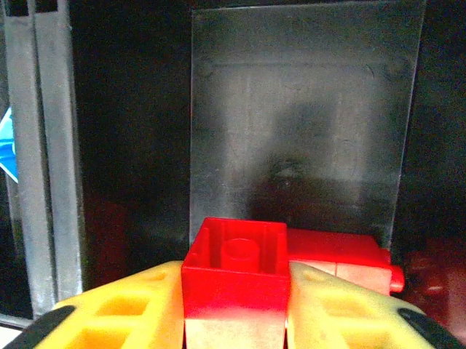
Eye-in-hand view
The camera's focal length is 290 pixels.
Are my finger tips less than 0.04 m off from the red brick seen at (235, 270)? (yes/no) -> yes
